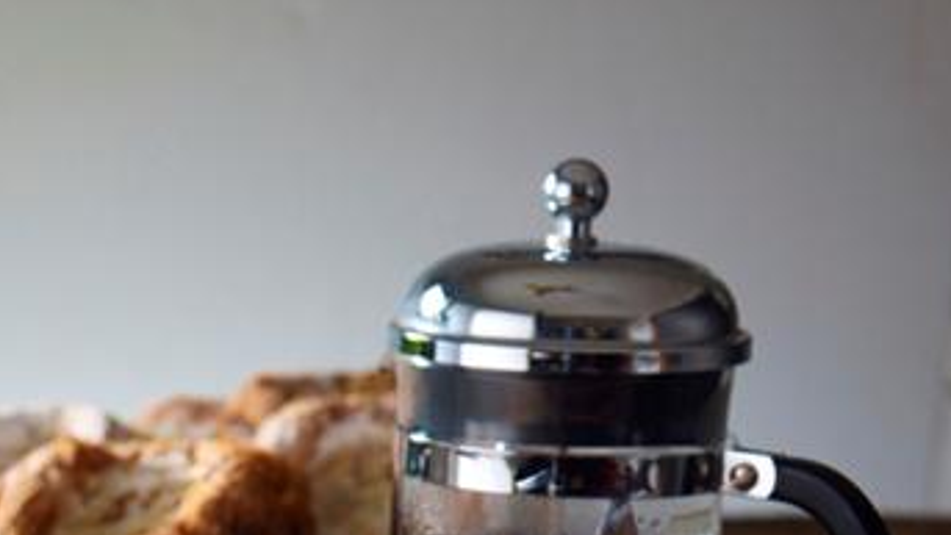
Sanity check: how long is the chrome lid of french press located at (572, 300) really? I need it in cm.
9.5 centimetres.
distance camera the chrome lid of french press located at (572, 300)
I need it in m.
0.790 metres.
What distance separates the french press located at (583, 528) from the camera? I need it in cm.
82.8 centimetres.
